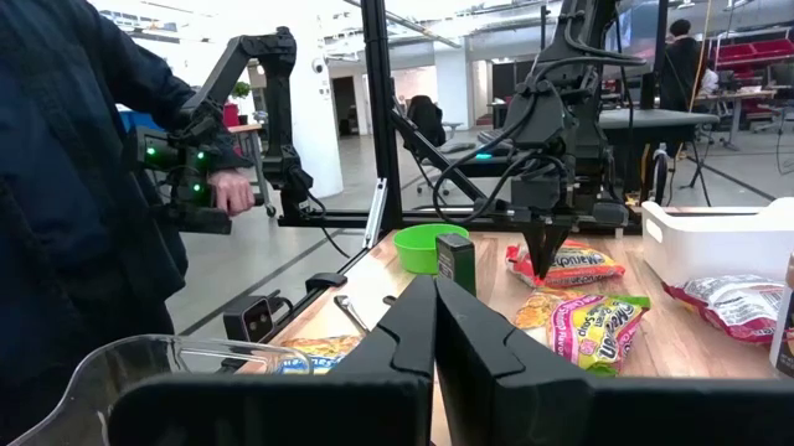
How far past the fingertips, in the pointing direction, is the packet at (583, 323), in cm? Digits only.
21.8
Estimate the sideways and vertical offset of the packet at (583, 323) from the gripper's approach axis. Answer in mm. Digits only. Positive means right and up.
(159, -158)
